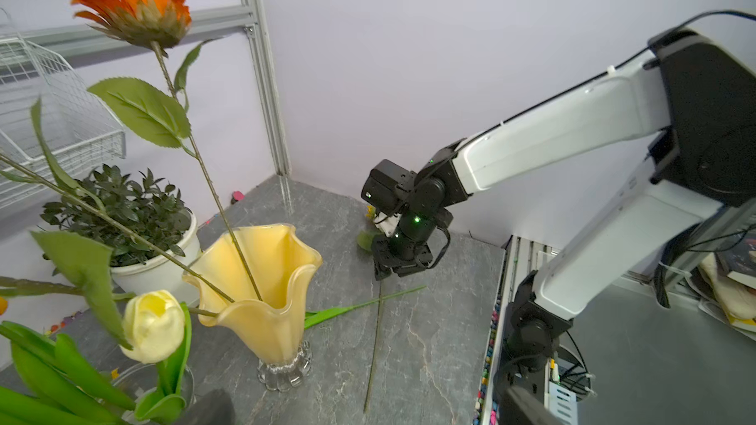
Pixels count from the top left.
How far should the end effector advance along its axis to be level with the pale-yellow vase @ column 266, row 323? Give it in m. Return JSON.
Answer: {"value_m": 0.177}
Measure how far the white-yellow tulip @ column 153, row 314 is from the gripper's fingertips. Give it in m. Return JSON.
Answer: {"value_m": 0.138}
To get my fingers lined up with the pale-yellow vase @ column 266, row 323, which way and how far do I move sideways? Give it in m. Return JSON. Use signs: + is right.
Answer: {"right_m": -0.103}
